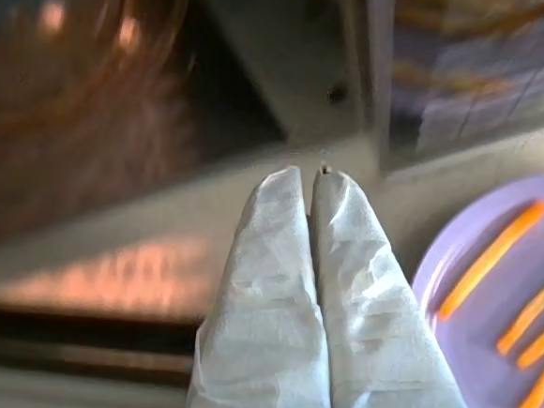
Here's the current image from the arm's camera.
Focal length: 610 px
> Camera-wise, the point at column 291, row 84 or the point at column 146, row 274, which is closer? Tell me briefly.
Closer: the point at column 291, row 84
> Using depth, how far is the point at column 467, row 249 from the point at column 146, row 274? No need to be exact. Answer in a sentence.
I get 201 mm.
> Please tell me the depth of the point at column 278, row 133 as seen from the camera. No need to be exact. Tell me briefly.
Depth: 344 mm.
> Checking: how far is the point at column 206, row 228 from the point at column 436, row 195? No need to be exact. Tell me briefly.
Roughly 143 mm in a straight line.
> quick q: the point at column 436, row 195 under 200 mm from the cam? (Y/N)
N
